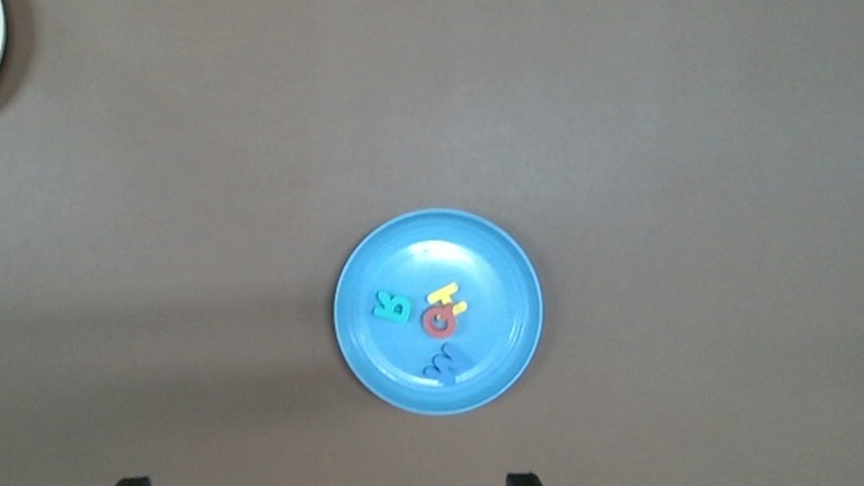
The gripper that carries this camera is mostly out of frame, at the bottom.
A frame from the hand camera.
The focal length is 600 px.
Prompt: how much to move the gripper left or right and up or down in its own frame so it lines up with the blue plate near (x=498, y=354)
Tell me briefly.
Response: It's 139 mm right and 76 mm down.

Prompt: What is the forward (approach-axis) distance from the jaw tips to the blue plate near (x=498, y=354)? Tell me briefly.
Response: Approximately 414 mm.

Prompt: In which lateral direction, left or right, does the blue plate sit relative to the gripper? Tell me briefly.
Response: I'm going with right.

